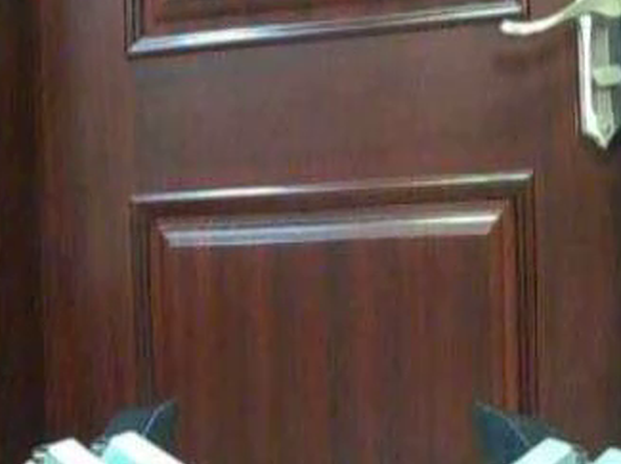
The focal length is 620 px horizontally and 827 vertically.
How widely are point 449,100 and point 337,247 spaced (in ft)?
0.56

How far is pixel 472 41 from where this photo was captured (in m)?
0.66

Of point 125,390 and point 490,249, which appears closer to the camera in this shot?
point 490,249

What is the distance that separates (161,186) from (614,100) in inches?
19.22

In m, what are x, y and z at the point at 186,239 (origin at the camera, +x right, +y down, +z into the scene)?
(-0.141, 0.006, 0.708)

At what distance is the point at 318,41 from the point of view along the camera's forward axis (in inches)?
26.79

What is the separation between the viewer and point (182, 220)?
27.89 inches

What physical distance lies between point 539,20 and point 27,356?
24.66 inches

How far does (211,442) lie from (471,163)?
14.64 inches

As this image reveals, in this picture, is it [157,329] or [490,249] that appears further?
[157,329]

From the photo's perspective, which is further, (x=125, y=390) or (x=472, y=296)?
(x=125, y=390)

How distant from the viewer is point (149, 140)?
2.333 feet

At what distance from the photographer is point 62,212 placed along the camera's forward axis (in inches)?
28.61

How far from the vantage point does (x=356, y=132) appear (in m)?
0.68

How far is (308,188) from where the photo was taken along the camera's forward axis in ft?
2.25

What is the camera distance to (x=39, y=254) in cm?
72.4

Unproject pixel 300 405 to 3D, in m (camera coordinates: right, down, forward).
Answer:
(-0.010, 0.145, 0.695)

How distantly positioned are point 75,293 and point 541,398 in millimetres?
529

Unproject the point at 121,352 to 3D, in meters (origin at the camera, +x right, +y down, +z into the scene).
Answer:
(-0.220, 0.105, 0.722)

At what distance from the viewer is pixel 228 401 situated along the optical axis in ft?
2.32

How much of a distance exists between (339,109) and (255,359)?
0.23 m
